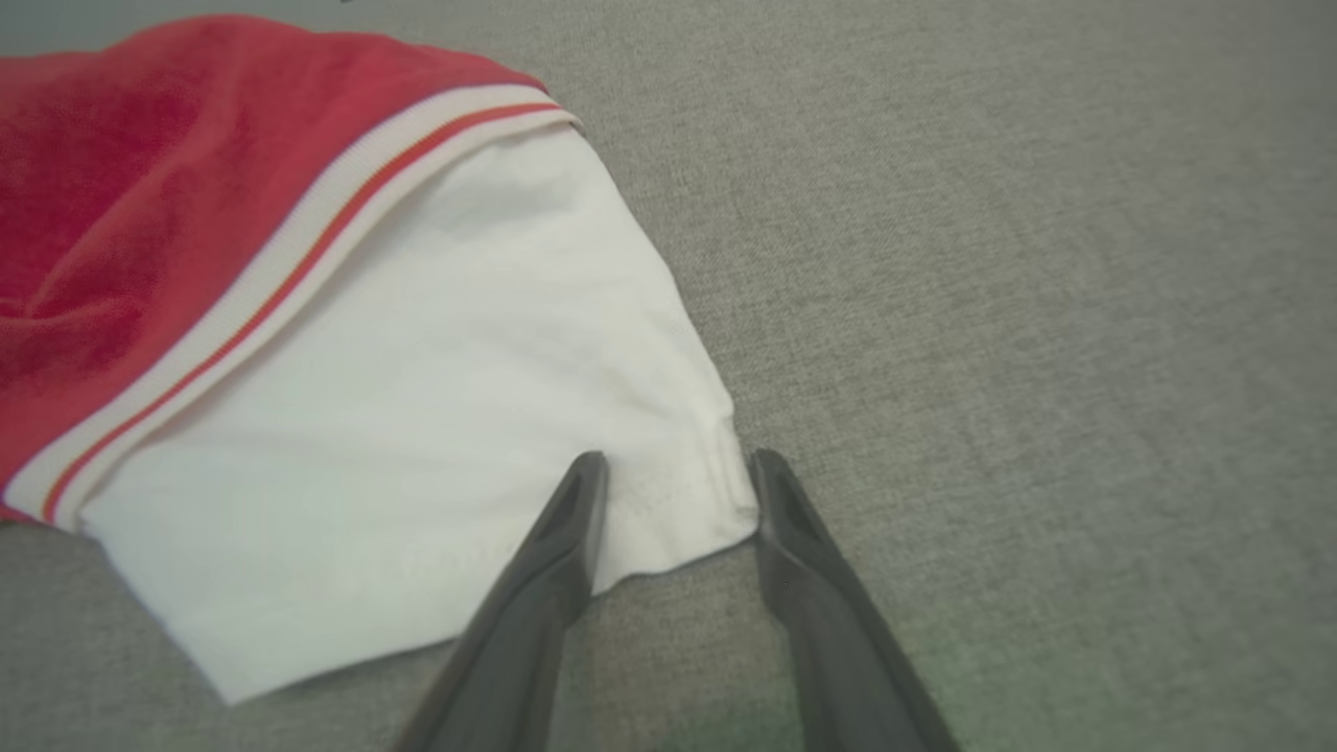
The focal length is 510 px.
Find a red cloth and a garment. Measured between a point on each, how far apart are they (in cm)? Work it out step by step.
Red cloth: at (173, 134), depth ≈ 11.0 cm
Garment: at (308, 504), depth ≈ 10.1 cm
Difference across the image ≈ 9.0 cm
Depth difference = 11.0 − 10.1 = 0.9 cm
Distance = √(difference across the image² + depth difference²) = √(9.0² + 0.9²) = 9.0 cm
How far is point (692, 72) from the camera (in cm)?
15.4
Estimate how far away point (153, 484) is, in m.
0.103
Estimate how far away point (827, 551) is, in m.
0.080
